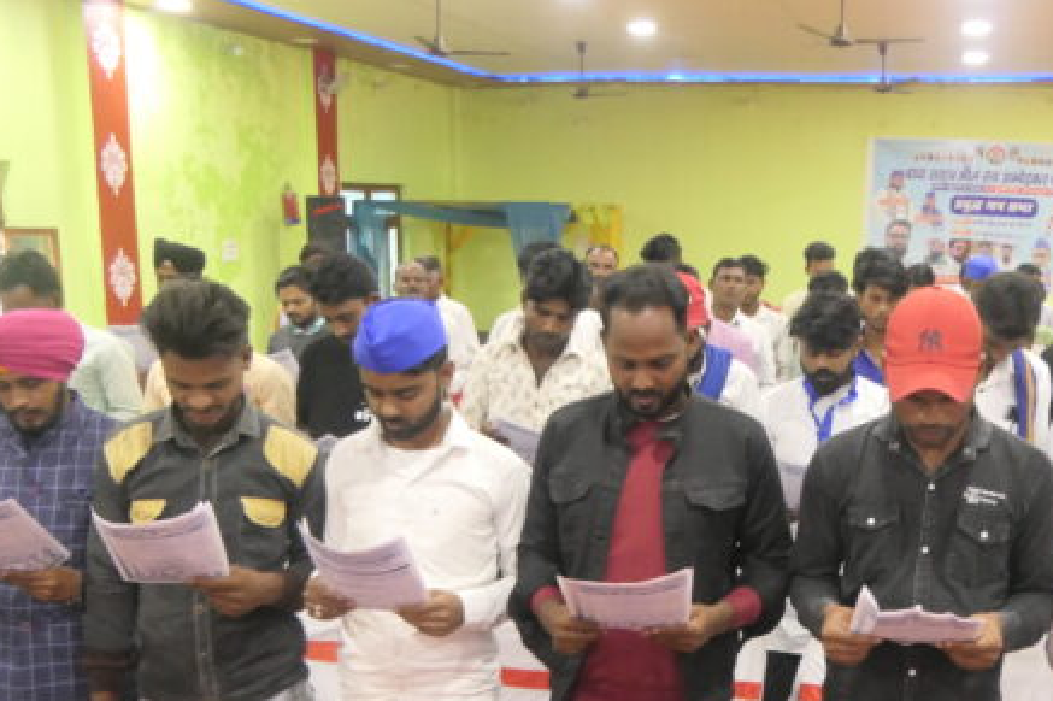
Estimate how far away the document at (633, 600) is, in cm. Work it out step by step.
Edge pixels: (566, 605), (692, 597)
Physical size ≈ 21.3 cm
Size in pixels = √((692 - 566)² + (605 - 597)²) = 126 px
Focal length ≈ 1230 px
Depth = focal length · physical size / size in pixels = 1230 · 21.3 / 126 = 207.9 cm
